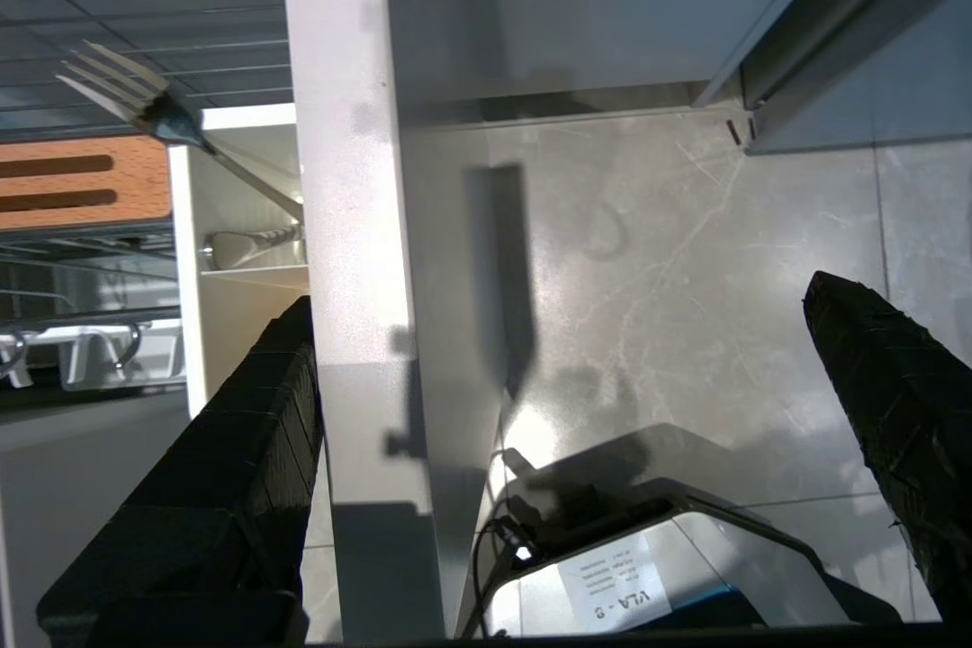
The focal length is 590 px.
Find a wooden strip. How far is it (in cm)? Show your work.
Location: (55, 181)
Edges: (58, 141), (64, 226)
Size in pixels = sqrt((64 - 58)**2 + (226 - 141)**2) = 85 px
Physical size ~ 4.1 cm
Depth = focal length * physical size / size in pixels = 590 * 4.1 / 85 = 28.5 cm
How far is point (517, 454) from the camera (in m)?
0.864
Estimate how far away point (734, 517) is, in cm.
65.3
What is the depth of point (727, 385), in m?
0.862
